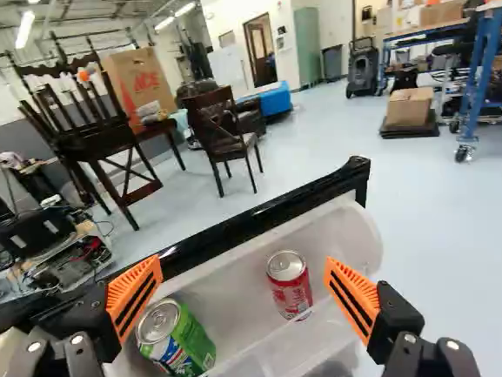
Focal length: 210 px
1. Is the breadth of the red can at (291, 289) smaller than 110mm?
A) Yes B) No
A
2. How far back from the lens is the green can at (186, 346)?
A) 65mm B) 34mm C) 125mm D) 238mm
D
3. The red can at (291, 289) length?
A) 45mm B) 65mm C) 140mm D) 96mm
D
